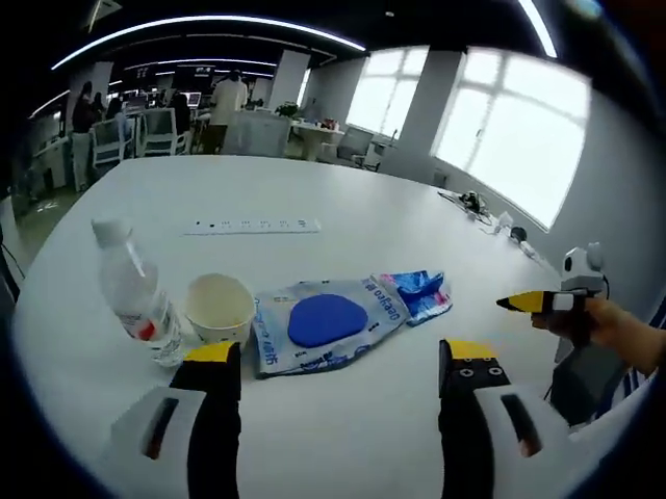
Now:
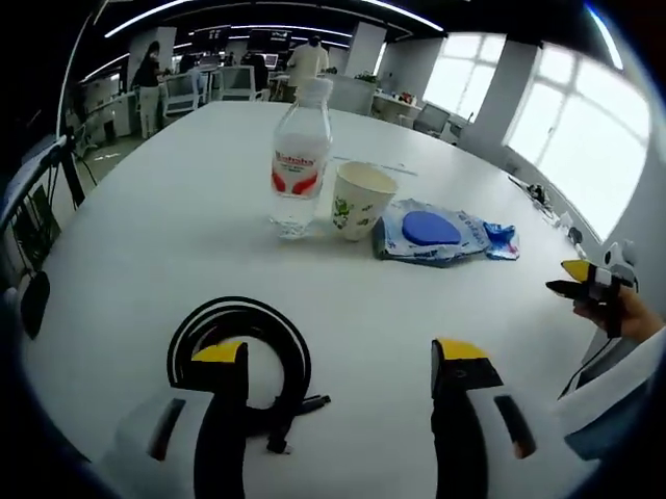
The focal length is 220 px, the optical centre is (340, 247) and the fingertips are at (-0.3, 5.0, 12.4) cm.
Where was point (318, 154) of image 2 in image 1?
[142, 307]
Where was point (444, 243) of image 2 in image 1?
[344, 337]
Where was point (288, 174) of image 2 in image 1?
[128, 326]
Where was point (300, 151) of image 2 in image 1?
[125, 308]
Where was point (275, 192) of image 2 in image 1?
[131, 337]
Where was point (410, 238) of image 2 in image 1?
[298, 342]
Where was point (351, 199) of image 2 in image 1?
[202, 333]
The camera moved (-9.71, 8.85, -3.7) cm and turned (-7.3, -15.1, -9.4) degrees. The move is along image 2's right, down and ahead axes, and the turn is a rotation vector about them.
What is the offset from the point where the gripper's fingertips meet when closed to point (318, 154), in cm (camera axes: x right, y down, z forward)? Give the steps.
In image 1: (142, 307)
Lens distortion: too large to triangulate
Depth by eye ≈ 18.2 cm
Right of the camera ≈ -1.9 cm
Down from the camera ≈ -8.2 cm
From the fingertips = (right, down, depth) − fingertips = (-1.9, -8.2, 18.2) − (-0.3, 5.0, 12.4) = (-1.6, -13.2, 5.8) cm
If I closed now, would that point be between the fingertips? no
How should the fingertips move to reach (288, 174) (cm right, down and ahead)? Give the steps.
In image 1: (128, 326)
Lens distortion: too large to triangulate
Depth by eye ≈ 19.0 cm
Right of the camera ≈ -4.7 cm
Down from the camera ≈ -6.7 cm
From the fingertips = (right, down, depth) − fingertips = (-4.7, -6.7, 19.0) − (-0.3, 5.0, 12.4) = (-4.4, -11.7, 6.6) cm
If I closed now, would that point be between the fingertips? no
